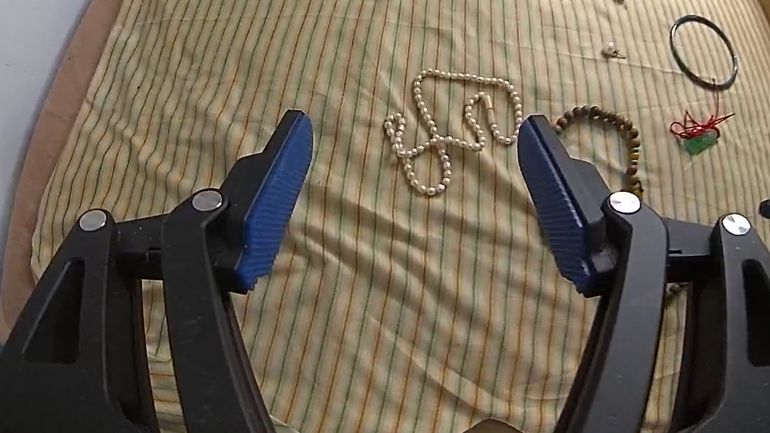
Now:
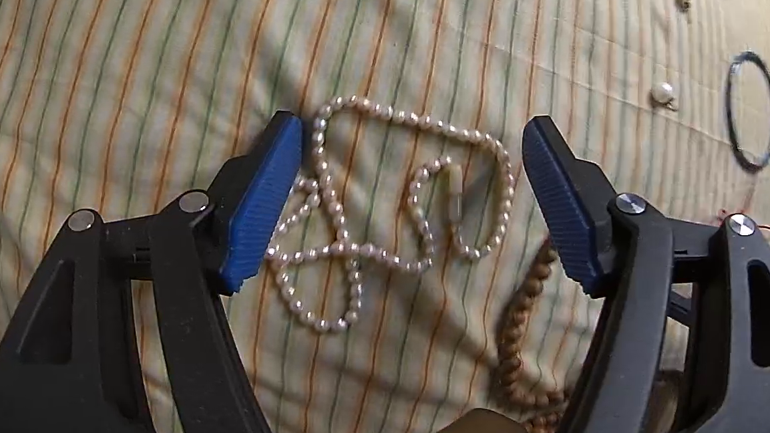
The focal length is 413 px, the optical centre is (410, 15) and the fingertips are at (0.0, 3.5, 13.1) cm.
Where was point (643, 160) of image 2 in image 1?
[605, 86]
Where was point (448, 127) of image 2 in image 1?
[479, 78]
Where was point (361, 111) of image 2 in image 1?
[435, 76]
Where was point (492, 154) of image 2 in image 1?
[505, 88]
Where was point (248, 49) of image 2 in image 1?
[376, 58]
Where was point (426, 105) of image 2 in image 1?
[466, 70]
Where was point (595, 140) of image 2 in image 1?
[567, 78]
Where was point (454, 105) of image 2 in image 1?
[480, 69]
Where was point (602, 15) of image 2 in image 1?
[559, 16]
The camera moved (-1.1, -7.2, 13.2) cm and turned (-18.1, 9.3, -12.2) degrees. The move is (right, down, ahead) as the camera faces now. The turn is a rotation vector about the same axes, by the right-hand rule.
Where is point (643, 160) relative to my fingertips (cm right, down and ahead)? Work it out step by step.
Match in image 1: (605, 86)
Lens distortion: significant, but it mostly cancels in the depth
With the camera's turn undone = (605, 86) rotated by (18.1, -9.3, 12.2) degrees = (522, -15)
Shift in y = -15 - 160 = -175 px
Pixels from centre = -15 - 15 = -30 px
Depth = (focal length × move down - pixels from centre × move ahead) / shift = (413 × (-7.2) - (-30) × 13.2) / (-175) = (-2973.6 - (-396)) / (-175) = -2577.6 / (-175) = 14.7 cm
Right of the camera ≈ 9.9 cm
Down from the camera ≈ 6.2 cm
From the fingertips = (right, down, depth) - fingertips = (9.9, 6.2, 14.7) - (0.0, 3.5, 13.1) = (9.9, 2.7, 1.6) cm
Would the fingertips close on that exact spot? no
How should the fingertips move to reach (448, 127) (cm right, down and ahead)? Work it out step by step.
Match in image 1: (479, 78)
Lens distortion: small
With the camera's turn undone = (479, 78) rotated by (18.1, -9.3, 12.2) degrees = (410, -47)
Shift in y = -47 - 127 = -174 px
Pixels from centre = -47 - 15 = -62 px
Depth = (focal length × move down - pixels from centre × move ahead) / shift = (413 × (-7.2) - (-62) × 13.2) / (-174) = (-2973.6 - (-818.4)) / (-174) = -2155.2 / (-174) = 12.4 cm
Right of the camera = (x - centre x) × depth / focal length = (448 - 410) × 12.4 / 413 = 1.1 cm
Down from the camera = (y - centre y) × depth / focal length = (127 - 15) × 12.4 / 413 = 3.4 cm
From the fingertips = (right, down, depth) - fingertips = (1.1, 3.4, 12.4) - (0.0, 3.5, 13.1) = (1.1, -0.1, -0.7) cm
Would the fingertips close on that exact spot? yes
